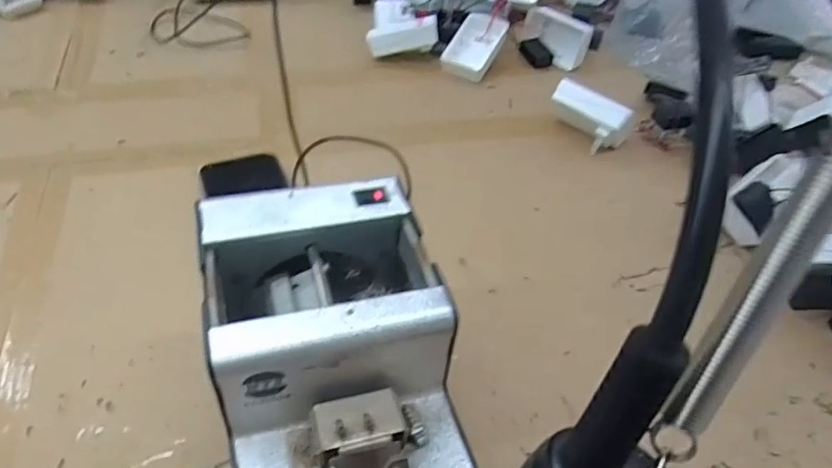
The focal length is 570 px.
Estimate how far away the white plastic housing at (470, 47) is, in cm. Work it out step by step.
Edge pixels: (499, 18), (462, 78)
Real size ≈ 9.2 cm
Size in pixels = √((499 − 462)² + (78 − 18)²) = 70 px
Depth = focal length × real size / size in pixels = 570 × 9.2 / 70 = 74.9 cm
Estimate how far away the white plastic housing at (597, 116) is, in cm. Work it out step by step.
Edge pixels: (550, 97), (627, 138)
Real size ≈ 9.8 cm
Size in pixels = √((627 − 550)² + (138 − 97)²) = 87 px
Depth = focal length × real size / size in pixels = 570 × 9.8 / 87 = 64.2 cm
